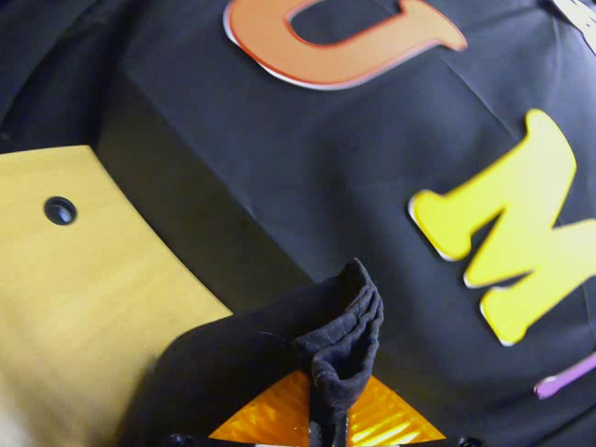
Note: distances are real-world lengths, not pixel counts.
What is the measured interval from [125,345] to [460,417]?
673 mm

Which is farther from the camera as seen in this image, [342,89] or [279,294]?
[279,294]

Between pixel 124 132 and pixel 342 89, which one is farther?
pixel 124 132

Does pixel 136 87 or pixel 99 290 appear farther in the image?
pixel 136 87

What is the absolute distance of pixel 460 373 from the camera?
1.332 feet

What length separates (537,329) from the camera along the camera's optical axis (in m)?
0.359

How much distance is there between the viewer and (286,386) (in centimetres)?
10.8

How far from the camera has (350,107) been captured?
352mm

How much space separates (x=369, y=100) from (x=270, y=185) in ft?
0.597

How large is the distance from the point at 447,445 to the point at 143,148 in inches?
19.92

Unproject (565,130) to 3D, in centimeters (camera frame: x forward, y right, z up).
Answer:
(29.7, 40.5, 18.4)

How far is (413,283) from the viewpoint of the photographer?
1.276ft

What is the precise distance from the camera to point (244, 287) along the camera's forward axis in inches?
17.92

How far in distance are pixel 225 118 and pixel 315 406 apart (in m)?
0.383

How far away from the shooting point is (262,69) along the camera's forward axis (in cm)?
35.2

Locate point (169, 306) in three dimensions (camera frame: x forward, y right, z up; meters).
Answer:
(0.403, -0.200, -0.137)

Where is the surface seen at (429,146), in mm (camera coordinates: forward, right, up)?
(348, 169, 120)

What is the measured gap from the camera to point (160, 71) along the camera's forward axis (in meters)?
0.363

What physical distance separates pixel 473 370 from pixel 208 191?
563mm

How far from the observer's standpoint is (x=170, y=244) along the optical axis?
1.555ft

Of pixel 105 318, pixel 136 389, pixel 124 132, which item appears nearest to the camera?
pixel 136 389

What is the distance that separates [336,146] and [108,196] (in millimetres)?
399

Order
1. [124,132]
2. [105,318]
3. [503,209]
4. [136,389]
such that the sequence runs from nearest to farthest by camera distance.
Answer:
[136,389] → [105,318] → [503,209] → [124,132]
